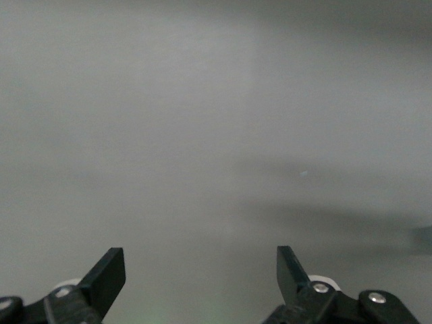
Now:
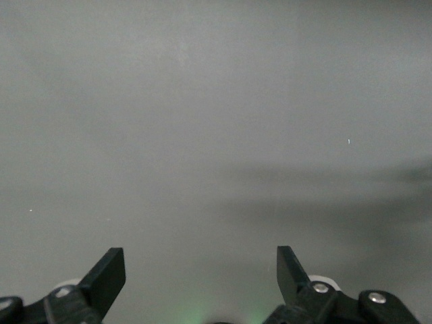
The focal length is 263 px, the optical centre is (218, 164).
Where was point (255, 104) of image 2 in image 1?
[209, 129]
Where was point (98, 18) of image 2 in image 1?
[58, 32]
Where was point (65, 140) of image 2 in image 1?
[24, 148]
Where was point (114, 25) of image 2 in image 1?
[73, 40]
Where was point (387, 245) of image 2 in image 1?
[340, 281]
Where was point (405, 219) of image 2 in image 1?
[360, 256]
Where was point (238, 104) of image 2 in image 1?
[193, 127]
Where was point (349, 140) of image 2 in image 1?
[304, 172]
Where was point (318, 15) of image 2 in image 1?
[276, 43]
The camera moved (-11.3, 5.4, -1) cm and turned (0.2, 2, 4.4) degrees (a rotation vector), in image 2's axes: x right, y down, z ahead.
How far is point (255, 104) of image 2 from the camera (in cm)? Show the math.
Same point in image 1: (209, 129)
Lens distortion: small
Without the rotation = (209, 129) rotated by (-0.2, -2, -4.4) degrees = (197, 131)
Parallax in x = 197 - 255 = -58 px
Pixels from centre = 197 - 218 = -21 px
Depth = (focal length * move right - pixels from centre * move ahead) / parallax = (263 * (-11.3) - (-21) * (-1)) / (-58) = (-2971.9 - 21) / (-58) = -2992.9 / (-58) = 51.6 cm
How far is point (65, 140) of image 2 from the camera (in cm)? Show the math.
Same point in image 1: (24, 148)
Lens distortion: small
Without the rotation = (24, 148) rotated by (-0.2, -2, -4.4) degrees = (9, 164)
Parallax in x = 9 - 65 = -56 px
Pixels from centre = 9 - 218 = -209 px
Depth = (focal length * move right - pixels from centre * move ahead) / parallax = (263 * (-11.3) - (-209) * (-1)) / (-56) = (-2971.9 - 209) / (-56) = -3180.9 / (-56) = 56.8 cm
